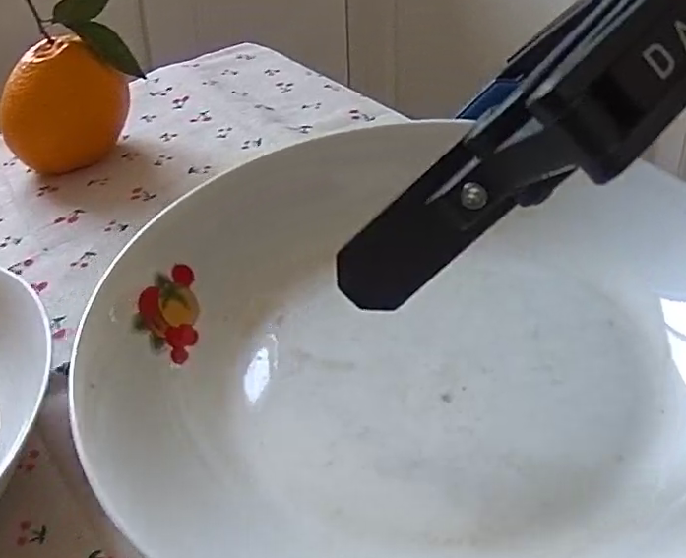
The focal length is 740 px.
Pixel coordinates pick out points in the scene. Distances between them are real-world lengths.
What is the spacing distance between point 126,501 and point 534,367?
0.348 ft

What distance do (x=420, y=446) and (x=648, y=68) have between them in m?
0.099

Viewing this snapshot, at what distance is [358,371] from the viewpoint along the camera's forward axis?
7.42 inches

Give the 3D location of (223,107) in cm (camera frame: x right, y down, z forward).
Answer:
(-8.1, -11.5, 48.1)

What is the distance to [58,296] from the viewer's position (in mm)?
326

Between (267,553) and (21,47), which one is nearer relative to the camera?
(267,553)

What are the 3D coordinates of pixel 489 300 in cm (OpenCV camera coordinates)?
(4.1, 0.6, 20.4)

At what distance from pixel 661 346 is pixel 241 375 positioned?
11.1 cm

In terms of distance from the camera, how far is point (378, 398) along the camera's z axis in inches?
7.09

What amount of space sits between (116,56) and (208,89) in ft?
0.366

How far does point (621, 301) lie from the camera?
19.3 centimetres

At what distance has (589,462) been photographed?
0.521 ft

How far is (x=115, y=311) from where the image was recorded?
0.587 feet

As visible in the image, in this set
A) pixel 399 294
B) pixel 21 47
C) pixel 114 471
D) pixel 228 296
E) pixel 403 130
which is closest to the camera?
pixel 114 471

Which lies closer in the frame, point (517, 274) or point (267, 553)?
point (267, 553)

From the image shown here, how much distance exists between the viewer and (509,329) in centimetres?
19.3

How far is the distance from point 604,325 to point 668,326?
18 millimetres

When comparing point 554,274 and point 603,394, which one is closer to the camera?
point 603,394

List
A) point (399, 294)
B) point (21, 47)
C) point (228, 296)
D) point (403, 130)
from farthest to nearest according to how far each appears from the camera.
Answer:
point (21, 47) → point (403, 130) → point (228, 296) → point (399, 294)

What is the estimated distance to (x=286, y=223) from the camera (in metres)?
0.219

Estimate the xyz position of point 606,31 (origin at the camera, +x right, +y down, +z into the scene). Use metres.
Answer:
(0.044, -0.044, 0.115)

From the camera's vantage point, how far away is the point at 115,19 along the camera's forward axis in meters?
1.053

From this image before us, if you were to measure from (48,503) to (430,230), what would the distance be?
0.549ft
